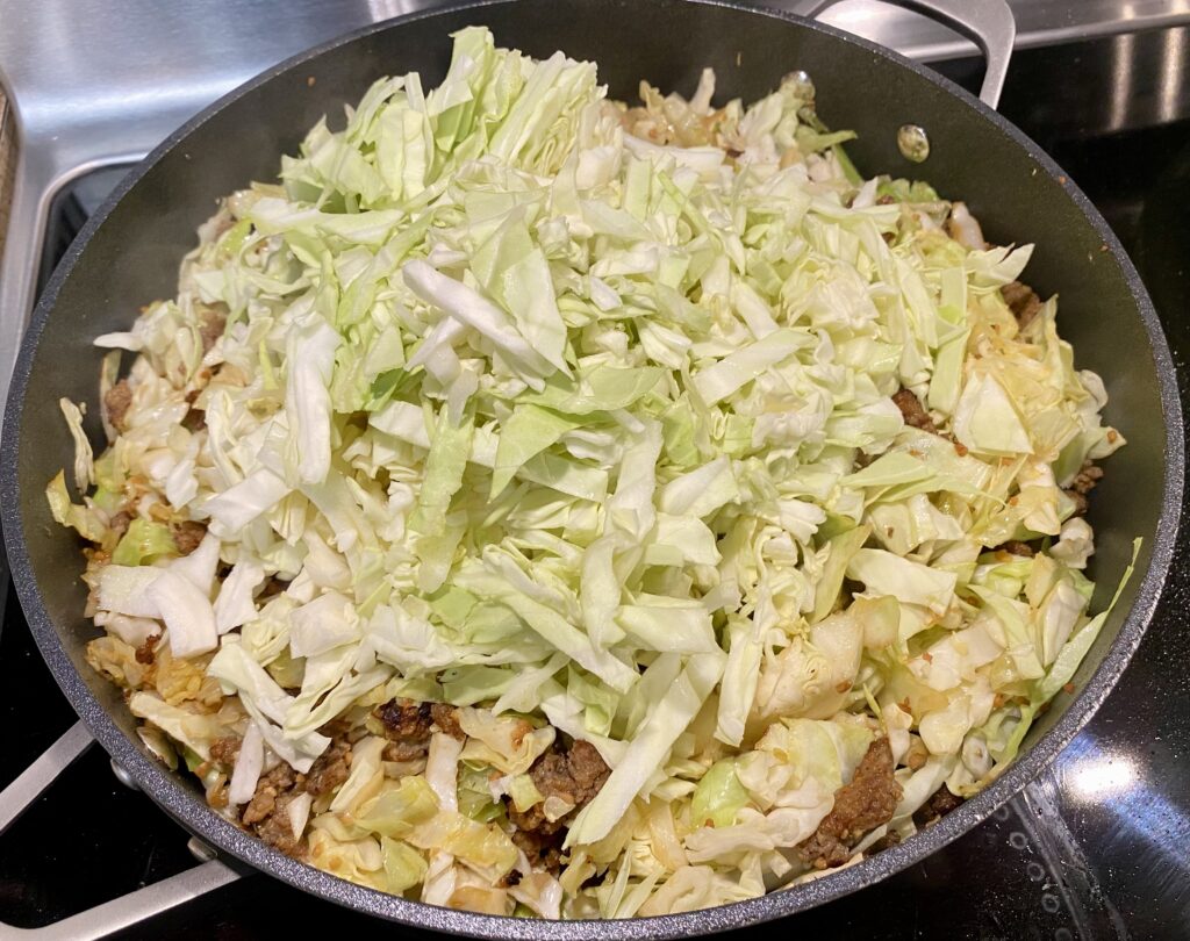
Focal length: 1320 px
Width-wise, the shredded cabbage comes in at 26.5 centimetres.
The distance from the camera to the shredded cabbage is 32.0 centimetres.
